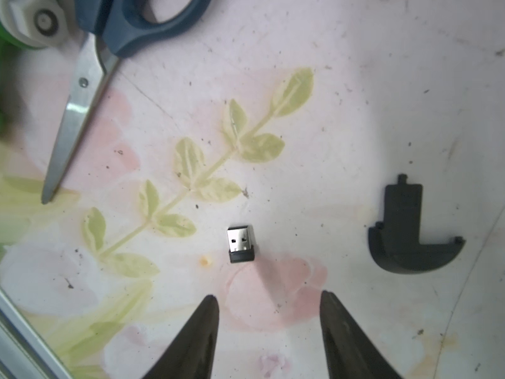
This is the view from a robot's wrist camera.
vertical gripper-frame offset to the wireless mouse receiver at (241, 243), in cm? Just the number. Count up as positive. 0.4
Which way is the wireless mouse receiver at (241, 243) from the gripper, left or right? left
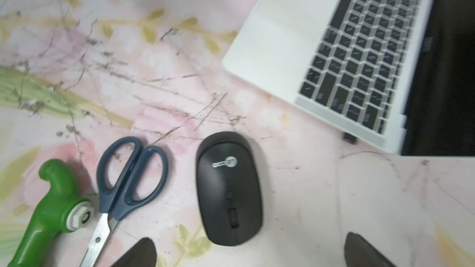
Which way is the green plastic tap from the gripper, left or right? left
